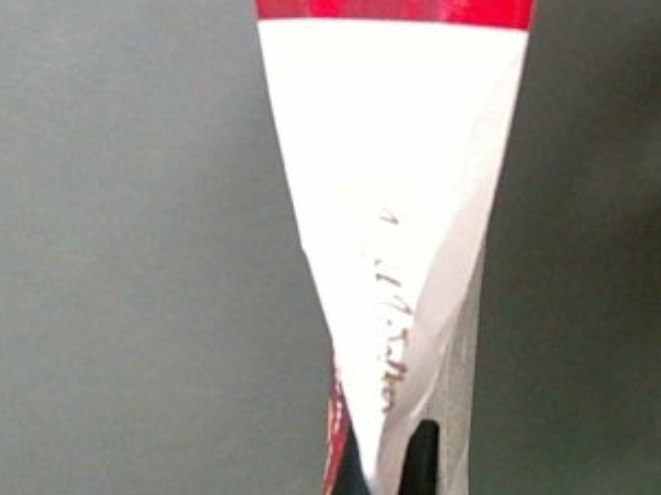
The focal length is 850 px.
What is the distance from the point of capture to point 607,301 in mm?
271

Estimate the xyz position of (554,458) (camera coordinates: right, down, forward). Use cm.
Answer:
(7.8, 7.3, 29.2)

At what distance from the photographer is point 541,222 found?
0.263 m

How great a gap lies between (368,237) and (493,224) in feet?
0.472

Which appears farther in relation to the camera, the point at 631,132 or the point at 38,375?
the point at 38,375

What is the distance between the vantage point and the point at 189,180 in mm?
266

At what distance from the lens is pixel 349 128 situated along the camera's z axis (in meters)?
0.127

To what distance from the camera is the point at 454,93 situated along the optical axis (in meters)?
0.125

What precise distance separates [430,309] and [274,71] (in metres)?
0.043

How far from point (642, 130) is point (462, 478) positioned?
123 mm

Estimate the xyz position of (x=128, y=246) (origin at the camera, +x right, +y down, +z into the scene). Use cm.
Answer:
(-6.2, -0.1, 27.5)

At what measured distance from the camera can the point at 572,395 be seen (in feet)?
0.929

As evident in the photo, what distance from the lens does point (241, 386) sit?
0.289m

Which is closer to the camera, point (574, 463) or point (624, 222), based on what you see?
point (624, 222)

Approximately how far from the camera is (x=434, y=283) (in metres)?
0.128

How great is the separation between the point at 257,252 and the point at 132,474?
0.298 ft

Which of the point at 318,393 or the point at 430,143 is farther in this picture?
the point at 318,393

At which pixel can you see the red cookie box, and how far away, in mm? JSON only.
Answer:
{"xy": [395, 154], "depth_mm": 126}
